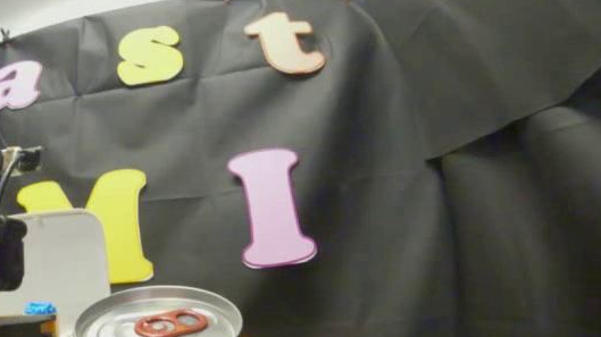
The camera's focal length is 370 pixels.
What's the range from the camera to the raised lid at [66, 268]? 0.390 metres.
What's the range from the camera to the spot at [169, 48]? 0.992 metres.
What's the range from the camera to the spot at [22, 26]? 1.073 metres.
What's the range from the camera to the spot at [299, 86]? 0.971 metres.
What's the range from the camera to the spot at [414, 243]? 0.842 metres.
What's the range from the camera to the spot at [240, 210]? 0.814 metres.
